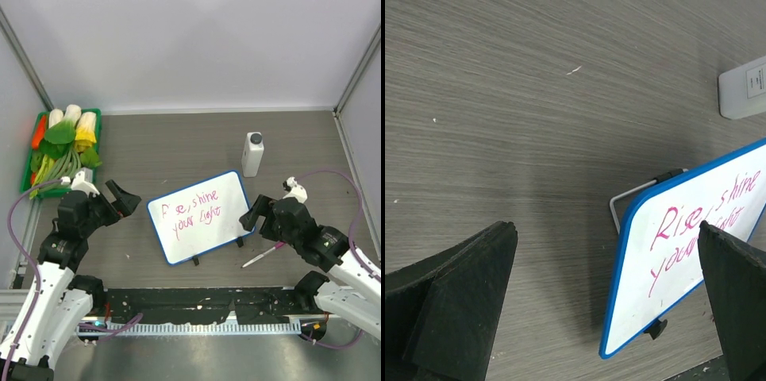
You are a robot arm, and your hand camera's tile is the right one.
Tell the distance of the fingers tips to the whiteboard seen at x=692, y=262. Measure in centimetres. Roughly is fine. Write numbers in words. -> twenty-three centimetres
